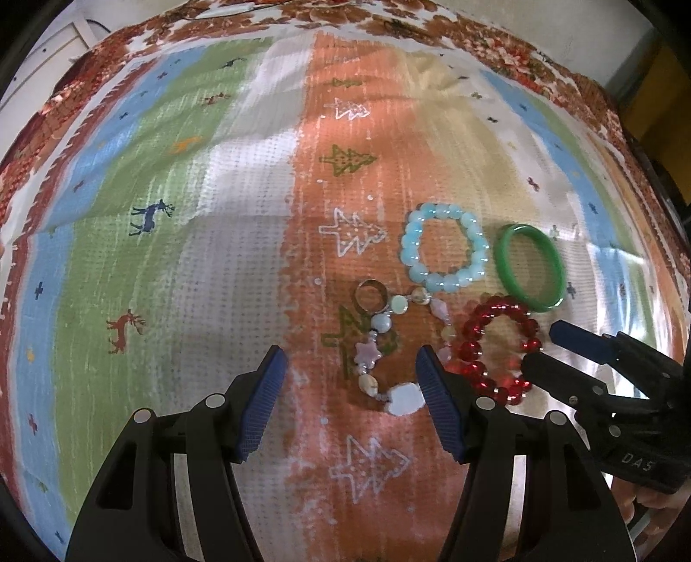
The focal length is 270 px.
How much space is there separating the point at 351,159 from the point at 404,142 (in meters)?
0.06

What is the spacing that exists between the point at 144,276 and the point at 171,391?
0.234ft

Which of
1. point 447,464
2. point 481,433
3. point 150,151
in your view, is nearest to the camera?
point 481,433

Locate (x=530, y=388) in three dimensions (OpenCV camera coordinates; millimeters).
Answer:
(120, 68, 137)

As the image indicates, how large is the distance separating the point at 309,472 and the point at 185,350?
0.287 ft

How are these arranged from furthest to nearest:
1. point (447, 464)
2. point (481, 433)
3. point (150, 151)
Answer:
point (150, 151) → point (447, 464) → point (481, 433)

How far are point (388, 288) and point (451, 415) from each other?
0.09m

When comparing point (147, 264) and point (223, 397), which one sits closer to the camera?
point (223, 397)

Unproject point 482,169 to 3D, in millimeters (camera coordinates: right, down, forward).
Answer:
(120, -105, 203)

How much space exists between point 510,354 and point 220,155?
0.818 ft

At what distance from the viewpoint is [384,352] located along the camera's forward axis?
0.14 meters

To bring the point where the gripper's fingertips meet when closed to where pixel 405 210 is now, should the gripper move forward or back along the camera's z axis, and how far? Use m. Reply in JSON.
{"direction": "forward", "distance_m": 0.042}

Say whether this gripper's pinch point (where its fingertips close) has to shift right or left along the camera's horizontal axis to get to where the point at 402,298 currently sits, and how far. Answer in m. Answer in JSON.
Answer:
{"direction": "right", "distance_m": 0.029}

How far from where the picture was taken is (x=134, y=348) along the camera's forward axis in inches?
4.29

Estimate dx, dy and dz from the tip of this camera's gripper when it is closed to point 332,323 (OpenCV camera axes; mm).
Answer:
(-9, -15, 7)

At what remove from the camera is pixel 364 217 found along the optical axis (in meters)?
0.17

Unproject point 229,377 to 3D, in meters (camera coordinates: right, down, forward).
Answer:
(-0.059, 0.045, 0.116)

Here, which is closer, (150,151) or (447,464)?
(447,464)

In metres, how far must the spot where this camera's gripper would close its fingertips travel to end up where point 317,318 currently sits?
0.03

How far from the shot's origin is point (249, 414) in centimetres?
7.3

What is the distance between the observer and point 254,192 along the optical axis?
0.527ft

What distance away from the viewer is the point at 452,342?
0.14 meters

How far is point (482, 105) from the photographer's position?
0.26 metres

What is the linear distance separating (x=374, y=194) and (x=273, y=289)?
9.4 centimetres

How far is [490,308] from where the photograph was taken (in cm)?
15.0

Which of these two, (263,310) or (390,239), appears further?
(390,239)

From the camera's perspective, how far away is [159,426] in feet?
0.20
